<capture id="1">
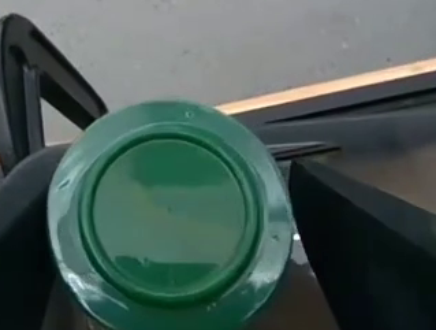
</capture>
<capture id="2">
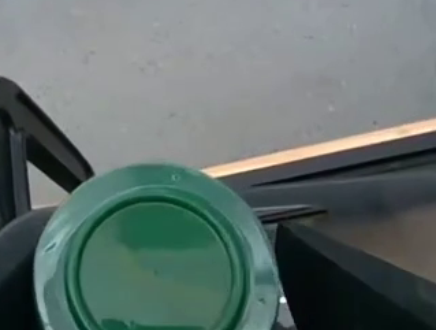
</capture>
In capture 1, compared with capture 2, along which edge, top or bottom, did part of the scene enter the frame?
Bottom

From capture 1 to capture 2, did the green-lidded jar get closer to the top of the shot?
No

